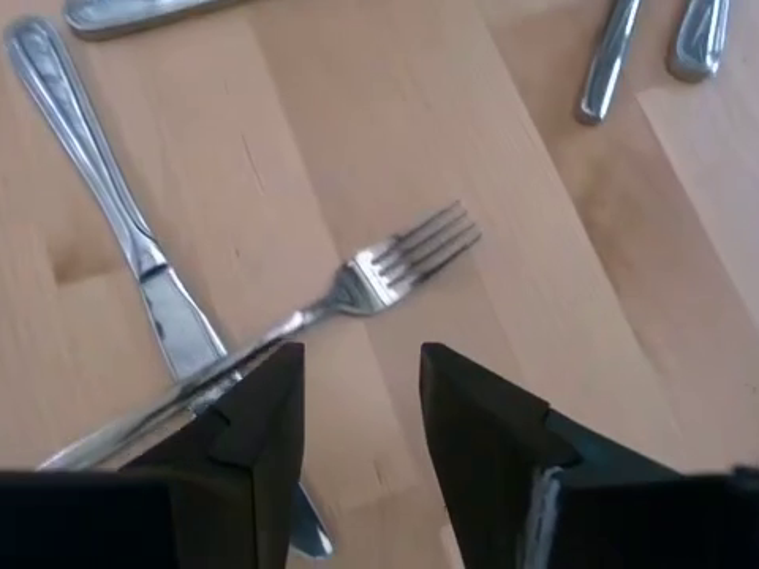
The knife @ <122, 237> or the fork @ <336, 301>: which one is nearer the fingertips? Answer: The fork.
